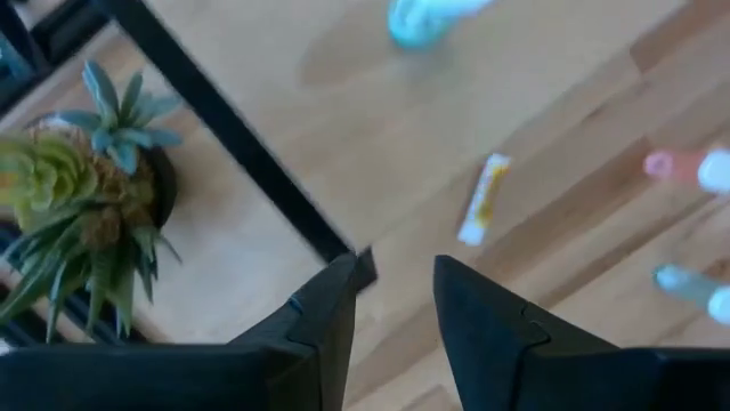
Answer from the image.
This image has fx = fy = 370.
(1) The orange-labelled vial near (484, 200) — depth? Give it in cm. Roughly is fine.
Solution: around 31 centimetres
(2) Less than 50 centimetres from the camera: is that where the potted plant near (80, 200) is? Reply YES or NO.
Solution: YES
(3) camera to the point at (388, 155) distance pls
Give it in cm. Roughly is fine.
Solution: around 15 centimetres
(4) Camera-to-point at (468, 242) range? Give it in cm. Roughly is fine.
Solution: around 32 centimetres
